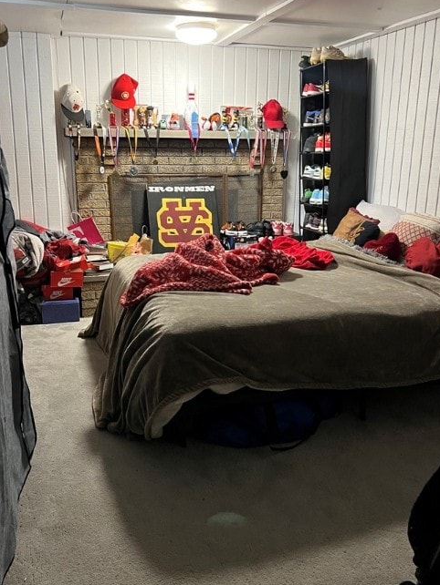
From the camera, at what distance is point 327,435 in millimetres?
2723

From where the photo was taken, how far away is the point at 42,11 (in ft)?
13.1

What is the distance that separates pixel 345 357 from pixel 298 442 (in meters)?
0.47

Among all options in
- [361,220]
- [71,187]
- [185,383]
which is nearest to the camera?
[185,383]

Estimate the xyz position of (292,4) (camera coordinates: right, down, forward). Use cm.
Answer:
(50, -200, 370)

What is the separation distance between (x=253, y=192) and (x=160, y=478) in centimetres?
402

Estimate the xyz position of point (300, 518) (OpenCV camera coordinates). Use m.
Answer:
(0.31, 0.88, 2.12)

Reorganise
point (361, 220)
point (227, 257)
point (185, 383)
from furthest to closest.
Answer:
point (361, 220)
point (227, 257)
point (185, 383)

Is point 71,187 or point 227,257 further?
point 71,187

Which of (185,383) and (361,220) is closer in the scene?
(185,383)

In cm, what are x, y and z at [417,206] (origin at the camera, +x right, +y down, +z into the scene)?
(167, -73, 456)

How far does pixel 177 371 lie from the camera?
2410mm

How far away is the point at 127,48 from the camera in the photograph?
521 centimetres

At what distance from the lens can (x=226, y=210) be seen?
5.77 metres

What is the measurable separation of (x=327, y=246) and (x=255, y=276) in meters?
1.21

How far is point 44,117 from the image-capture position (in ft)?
16.4

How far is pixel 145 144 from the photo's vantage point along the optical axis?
17.8 feet

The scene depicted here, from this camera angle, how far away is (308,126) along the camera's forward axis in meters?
5.25

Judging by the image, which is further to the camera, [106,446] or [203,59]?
[203,59]

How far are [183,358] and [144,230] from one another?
10.9ft

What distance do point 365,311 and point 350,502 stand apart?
93 centimetres

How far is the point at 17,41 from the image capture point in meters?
4.77

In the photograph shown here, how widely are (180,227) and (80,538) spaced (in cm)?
389
